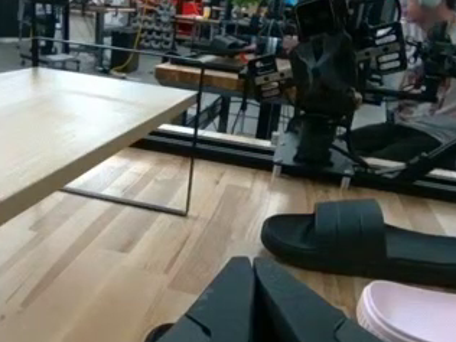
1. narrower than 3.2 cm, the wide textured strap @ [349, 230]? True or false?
false
